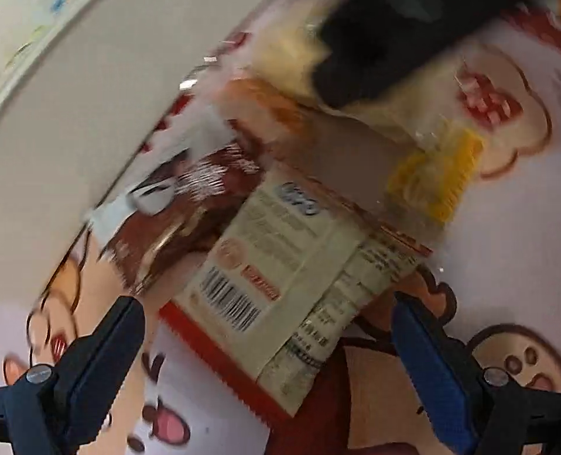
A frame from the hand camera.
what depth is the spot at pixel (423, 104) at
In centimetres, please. 11.8 centimetres
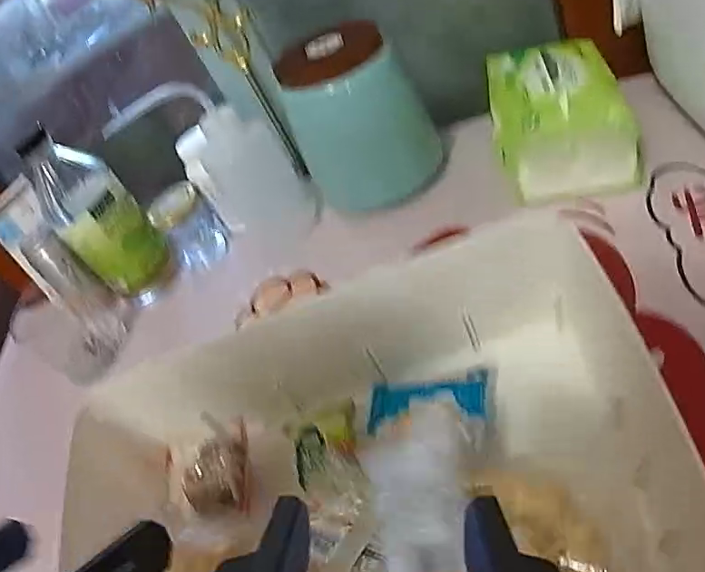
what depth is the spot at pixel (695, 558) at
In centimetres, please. 17.6 centimetres
